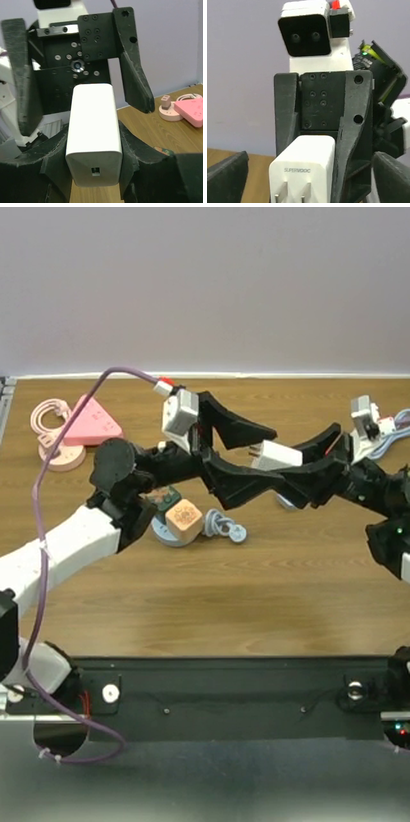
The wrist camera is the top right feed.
sideways alignment to the plug at (x=303, y=193): left 0.3 centimeters
